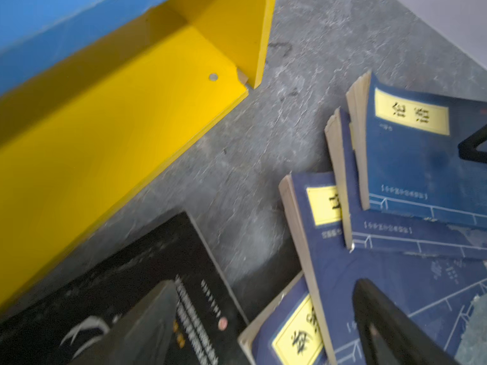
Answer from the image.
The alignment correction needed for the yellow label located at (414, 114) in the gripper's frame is 16.3 cm right and 3.7 cm up.
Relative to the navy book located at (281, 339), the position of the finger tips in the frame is higher.
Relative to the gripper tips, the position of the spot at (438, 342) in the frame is lower.
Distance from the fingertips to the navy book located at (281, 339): 8.4 cm.
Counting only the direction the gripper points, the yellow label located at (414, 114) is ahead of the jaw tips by 16.2 cm.
